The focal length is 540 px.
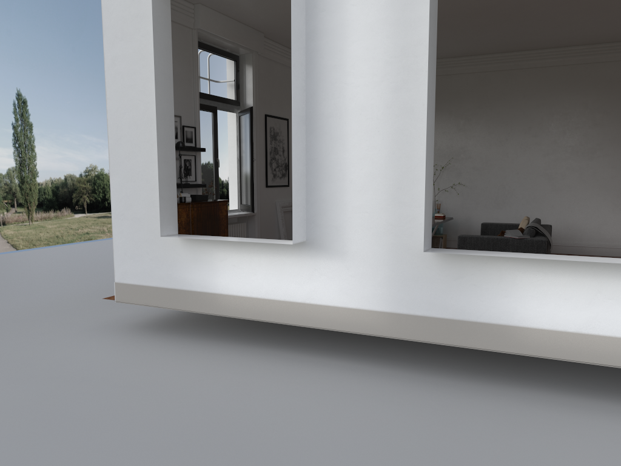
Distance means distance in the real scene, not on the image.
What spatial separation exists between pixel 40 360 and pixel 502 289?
475 centimetres

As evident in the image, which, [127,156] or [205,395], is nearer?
[205,395]

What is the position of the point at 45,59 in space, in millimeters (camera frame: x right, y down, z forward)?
(-4642, -3235, 9407)

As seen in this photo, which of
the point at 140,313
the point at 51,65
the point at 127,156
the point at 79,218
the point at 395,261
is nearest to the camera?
the point at 395,261

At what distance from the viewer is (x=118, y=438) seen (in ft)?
13.1

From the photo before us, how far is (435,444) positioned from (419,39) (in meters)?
3.38

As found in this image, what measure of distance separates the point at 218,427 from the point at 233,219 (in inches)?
230

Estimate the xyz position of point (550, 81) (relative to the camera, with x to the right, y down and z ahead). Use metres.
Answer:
(4.69, -3.18, 10.49)

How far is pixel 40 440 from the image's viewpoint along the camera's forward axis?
13.1ft

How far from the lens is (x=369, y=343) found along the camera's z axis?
6289 millimetres

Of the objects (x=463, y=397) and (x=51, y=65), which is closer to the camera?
(x=463, y=397)

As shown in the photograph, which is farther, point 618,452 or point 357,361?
point 357,361

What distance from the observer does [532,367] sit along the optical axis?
5481 millimetres

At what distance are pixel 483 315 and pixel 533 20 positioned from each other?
19.6 feet

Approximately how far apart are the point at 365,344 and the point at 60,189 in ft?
22.0

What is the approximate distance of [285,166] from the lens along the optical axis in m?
10.5

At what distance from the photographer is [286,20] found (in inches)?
336

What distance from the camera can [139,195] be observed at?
635 cm

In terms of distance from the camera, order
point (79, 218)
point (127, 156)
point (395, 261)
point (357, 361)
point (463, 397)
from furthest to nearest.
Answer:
point (79, 218)
point (127, 156)
point (357, 361)
point (395, 261)
point (463, 397)

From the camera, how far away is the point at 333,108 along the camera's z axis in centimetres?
519

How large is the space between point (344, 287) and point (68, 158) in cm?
696

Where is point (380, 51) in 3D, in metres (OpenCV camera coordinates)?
(0.64, -1.77, 4.93)

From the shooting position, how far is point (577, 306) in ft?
14.6
